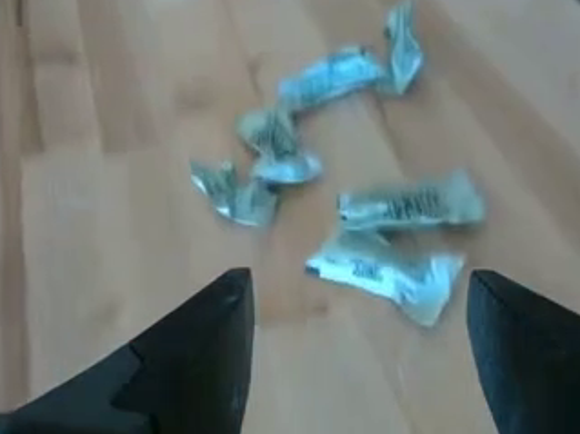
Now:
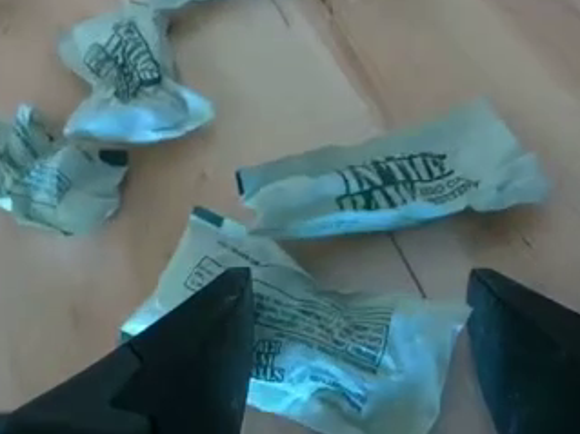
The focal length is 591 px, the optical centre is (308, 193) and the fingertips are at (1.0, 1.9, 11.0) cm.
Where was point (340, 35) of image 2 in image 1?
[388, 127]
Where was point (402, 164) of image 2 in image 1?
[416, 198]
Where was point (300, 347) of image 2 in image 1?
[388, 268]
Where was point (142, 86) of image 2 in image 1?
[286, 154]
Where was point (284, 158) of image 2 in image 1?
[359, 193]
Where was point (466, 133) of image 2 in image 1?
[449, 185]
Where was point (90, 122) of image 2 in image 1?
[261, 171]
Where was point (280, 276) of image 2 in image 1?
[373, 243]
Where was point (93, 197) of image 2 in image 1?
[267, 209]
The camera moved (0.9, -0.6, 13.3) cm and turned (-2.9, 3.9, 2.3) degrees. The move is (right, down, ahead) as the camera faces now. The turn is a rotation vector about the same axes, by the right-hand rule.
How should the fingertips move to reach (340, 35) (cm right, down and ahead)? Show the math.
Match in image 1: (388, 127)
Lens distortion: small
Without the rotation = (388, 127) rotated by (2.9, -3.9, -2.3) degrees = (344, 95)
Parallax in y = 95 - 35 = 60 px
Pixels from centre = 95 - 193 = -98 px
Depth = (focal length · move down - pixels from centre · move ahead) / parallax = (591 · (-0.6) - (-98) · 13.3) / 60 = (-354.6 - (-1303.4)) / 60 = 948.8 / 60 = 15.8 cm
Right of the camera = (x - centre x) · depth / focal length = (340 - 308) · 15.8 / 591 = 0.9 cm
Down from the camera = (y - centre y) · depth / focal length = (35 - 193) · 15.8 / 591 = -4.2 cm
Offset = (right, down, depth) - fingertips = (0.9, -4.2, 15.8) - (1.0, 1.9, 11.0) = (-0.1, -6.1, 4.8) cm
If I closed now, would that point be between the fingertips? no
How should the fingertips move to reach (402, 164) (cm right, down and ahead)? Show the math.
Match in image 1: (416, 198)
Lens distortion: small
Without the rotation = (416, 198) rotated by (2.9, -3.9, -2.3) degrees = (374, 165)
Parallax in x = 374 - 402 = -28 px
Pixels from centre = 374 - 308 = 66 px
Depth = (focal length · move right - pixels from centre · move ahead) / parallax = (591 · 0.9 - 66 · 13.3) / (-28) = (531.9 - 877.8) / (-28) = -345.9 / (-28) = 12.4 cm
Right of the camera = (x - centre x) · depth / focal length = (402 - 308) · 12.4 / 591 = 2.0 cm
Down from the camera = (y - centre y) · depth / focal length = (164 - 193) · 12.4 / 591 = -0.6 cm
Offset = (right, down, depth) - fingertips = (2.0, -0.6, 12.4) - (1.0, 1.9, 11.0) = (1.0, -2.5, 1.4) cm
If I closed now, would that point be between the fingertips? no
